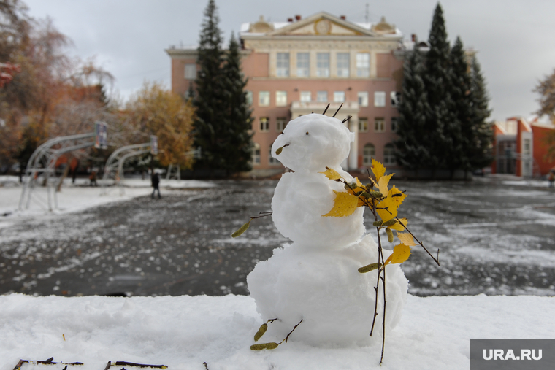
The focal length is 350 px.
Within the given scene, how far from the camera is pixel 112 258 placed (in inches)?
272

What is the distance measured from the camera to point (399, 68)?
4438 centimetres

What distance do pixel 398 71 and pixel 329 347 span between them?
47.7 metres

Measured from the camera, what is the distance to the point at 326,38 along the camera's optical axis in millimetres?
43281

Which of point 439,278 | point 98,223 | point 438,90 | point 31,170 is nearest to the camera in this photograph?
point 439,278

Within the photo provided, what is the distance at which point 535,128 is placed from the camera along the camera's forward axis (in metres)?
46.6

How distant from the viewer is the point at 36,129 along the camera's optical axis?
23422 millimetres

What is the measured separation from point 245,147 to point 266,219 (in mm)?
28029

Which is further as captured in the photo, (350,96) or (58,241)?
(350,96)

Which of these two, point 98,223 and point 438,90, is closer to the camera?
point 98,223

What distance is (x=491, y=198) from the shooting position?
2017cm

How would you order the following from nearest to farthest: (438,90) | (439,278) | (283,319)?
(283,319), (439,278), (438,90)

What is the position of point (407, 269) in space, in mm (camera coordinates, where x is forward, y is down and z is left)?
(6262, 1519, -2338)

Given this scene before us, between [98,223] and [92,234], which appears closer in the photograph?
[92,234]

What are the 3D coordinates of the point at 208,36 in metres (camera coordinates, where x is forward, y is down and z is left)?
(41.31, -17.54, 8.17)

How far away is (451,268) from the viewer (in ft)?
20.6

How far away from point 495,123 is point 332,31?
1225 inches

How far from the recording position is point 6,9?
48.5 feet

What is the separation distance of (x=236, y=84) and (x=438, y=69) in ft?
74.4

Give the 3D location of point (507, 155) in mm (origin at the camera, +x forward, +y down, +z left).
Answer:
(37844, -3166, -24972)

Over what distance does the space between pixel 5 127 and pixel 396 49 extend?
1626 inches

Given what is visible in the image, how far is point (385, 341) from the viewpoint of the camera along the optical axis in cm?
196

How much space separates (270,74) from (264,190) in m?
25.2
